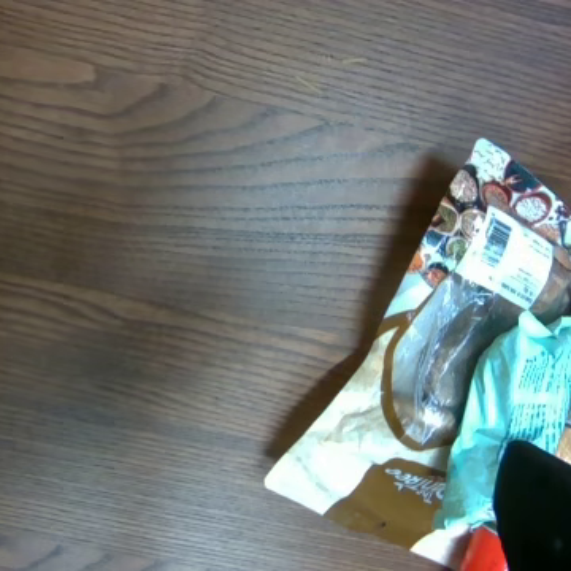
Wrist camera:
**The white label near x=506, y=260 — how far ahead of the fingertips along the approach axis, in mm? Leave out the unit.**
177

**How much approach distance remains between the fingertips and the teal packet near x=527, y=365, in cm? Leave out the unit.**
14.7

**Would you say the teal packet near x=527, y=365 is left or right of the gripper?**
right

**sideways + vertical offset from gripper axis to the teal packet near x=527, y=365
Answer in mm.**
159 right and 79 down

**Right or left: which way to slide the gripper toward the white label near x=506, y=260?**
right

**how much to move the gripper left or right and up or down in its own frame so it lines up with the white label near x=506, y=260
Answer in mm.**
151 right and 33 down

